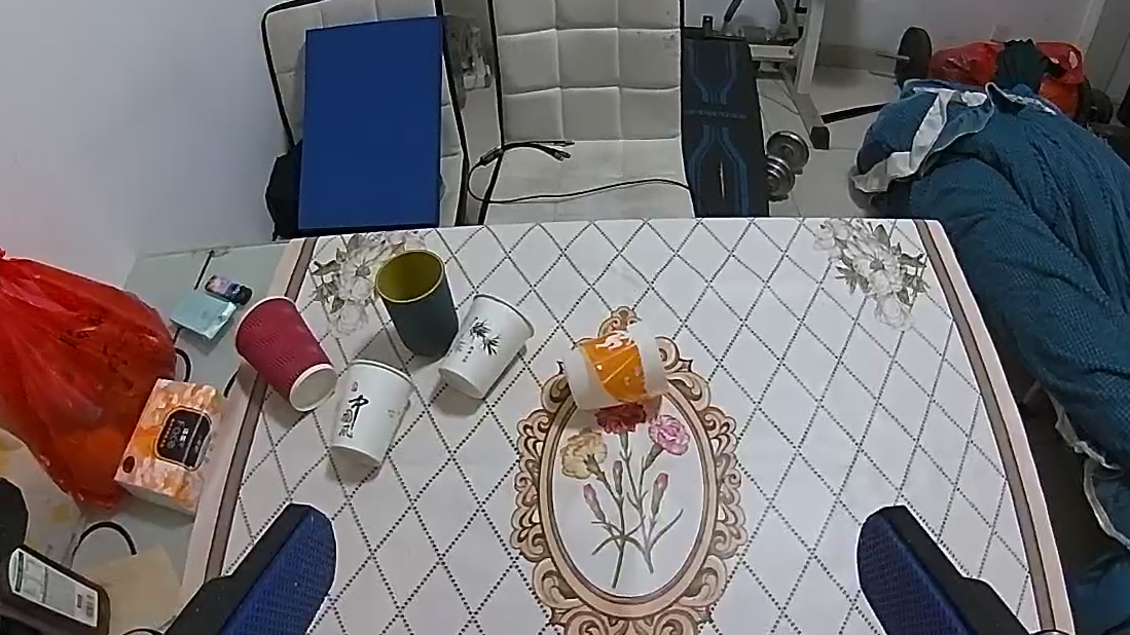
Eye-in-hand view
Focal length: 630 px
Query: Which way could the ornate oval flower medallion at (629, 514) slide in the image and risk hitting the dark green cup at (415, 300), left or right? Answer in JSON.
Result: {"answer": "left"}
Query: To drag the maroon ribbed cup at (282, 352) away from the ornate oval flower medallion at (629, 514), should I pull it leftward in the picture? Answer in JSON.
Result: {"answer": "yes"}
